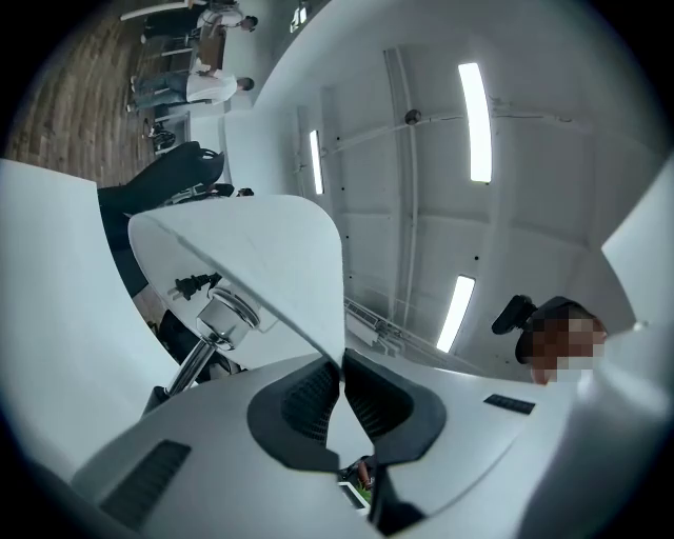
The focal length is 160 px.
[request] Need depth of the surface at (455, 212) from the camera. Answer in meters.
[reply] Roughly 1.893 meters
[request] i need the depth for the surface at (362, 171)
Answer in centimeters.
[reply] Roughly 268.3 centimeters
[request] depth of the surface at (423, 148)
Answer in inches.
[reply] Roughly 71.8 inches
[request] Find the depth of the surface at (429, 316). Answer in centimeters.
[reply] Roughly 273.7 centimeters
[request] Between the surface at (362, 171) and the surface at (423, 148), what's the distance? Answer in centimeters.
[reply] Roughly 117.2 centimeters
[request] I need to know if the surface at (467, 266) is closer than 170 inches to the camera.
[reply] Yes
